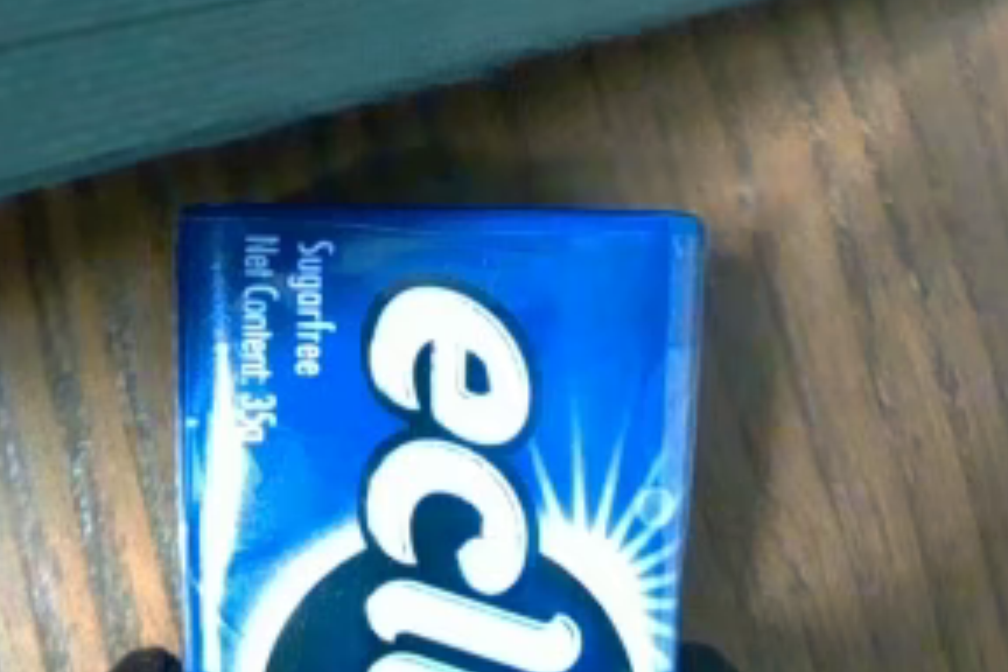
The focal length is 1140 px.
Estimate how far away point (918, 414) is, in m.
0.109
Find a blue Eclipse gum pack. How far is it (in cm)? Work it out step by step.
Position in the image: (435, 351)
Opposite edges: (188, 582), (678, 584)
Size in pixels = √((678 - 188)² + (584 - 582)²) = 490 px
Physical size ≈ 3.4 cm
Distance from the camera = focal length × physical size / size in pixels = 1140 × 3.4 / 490 = 7.9 cm
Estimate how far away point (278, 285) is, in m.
0.078
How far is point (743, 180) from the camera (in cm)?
10.7
